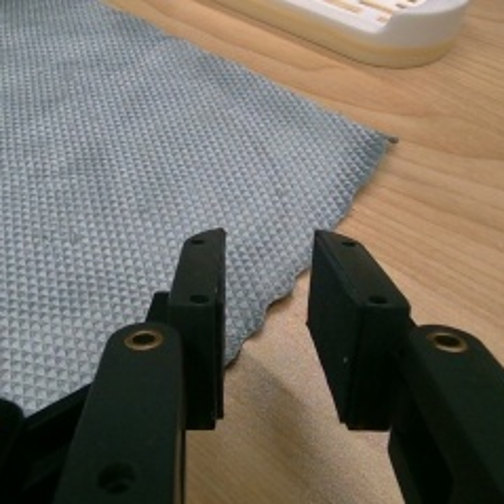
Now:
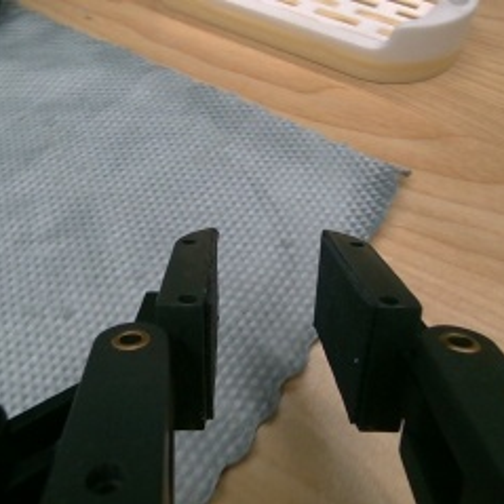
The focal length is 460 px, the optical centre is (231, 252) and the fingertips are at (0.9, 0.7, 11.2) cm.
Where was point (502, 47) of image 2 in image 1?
[492, 44]
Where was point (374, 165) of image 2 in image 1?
[365, 132]
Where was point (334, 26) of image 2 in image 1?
[337, 11]
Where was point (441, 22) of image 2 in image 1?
[436, 10]
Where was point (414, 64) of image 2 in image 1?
[409, 49]
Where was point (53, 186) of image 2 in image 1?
[68, 131]
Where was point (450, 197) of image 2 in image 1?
[433, 165]
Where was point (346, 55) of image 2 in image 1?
[347, 38]
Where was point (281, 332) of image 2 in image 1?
[271, 265]
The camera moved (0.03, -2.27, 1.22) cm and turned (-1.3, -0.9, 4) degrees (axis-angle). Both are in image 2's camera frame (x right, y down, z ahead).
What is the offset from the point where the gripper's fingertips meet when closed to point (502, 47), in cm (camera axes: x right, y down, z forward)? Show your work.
Match in image 1: (492, 44)
Lens distortion: small
Without the rotation = (492, 44) rotated by (1.3, 0.9, -4) degrees = (489, 11)
Shift in y = 11 - 47 = -36 px
Pixels from centre = 11 - 252 = -241 px
Depth = (focal length × move down - pixels from centre × move ahead) / shift = (460 × (-2.27) - (-241) × 1.22) / (-36) = (-1044.2 - (-294.02)) / (-36) = -750.18 / (-36) = 20.8 cm
Right of the camera ≈ 12.5 cm
Down from the camera ≈ -9.3 cm
From the fingertips = (right, down, depth) - fingertips = (12.5, -9.3, 20.8) - (0.9, 0.7, 11.2) = (11.6, -10.0, 9.6) cm
Between the fingers? no
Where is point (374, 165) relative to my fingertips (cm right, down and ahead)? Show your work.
Match in image 1: (365, 132)
Lens distortion: small
Without the rotation = (365, 132) rotated by (1.3, 0.9, -4) degrees = (365, 111)
Shift in y = 111 - 165 = -54 px
Pixels from centre = 111 - 252 = -141 px
Depth = (focal length × move down - pixels from centre × move ahead) / shift = (460 × (-2.27) - (-141) × 1.22) / (-54) = (-1044.2 - (-172.02)) / (-54) = -872.18 / (-54) = 16.2 cm
Right of the camera = (x - centre x) × depth / focal length = (374 - 231) × 16.2 / 460 = 5.0 cm
Down from the camera = (y - centre y) × depth / focal length = (165 - 252) × 16.2 / 460 = -3.1 cm
From the fingertips = (right, down, depth) - fingertips = (5.0, -3.1, 16.2) - (0.9, 0.7, 11.2) = (4.1, -3.8, 5.0) cm
Between the fingers? no
